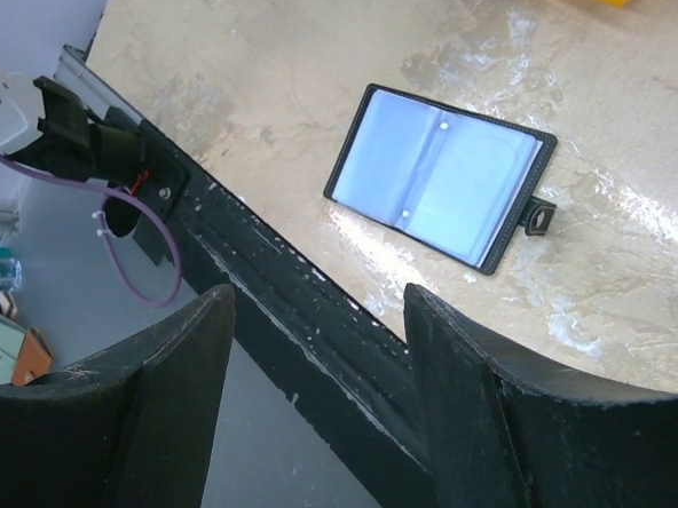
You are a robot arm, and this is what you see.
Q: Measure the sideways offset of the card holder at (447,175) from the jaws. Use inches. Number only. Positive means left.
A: -3.7
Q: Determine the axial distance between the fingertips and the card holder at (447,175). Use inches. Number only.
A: 6.6
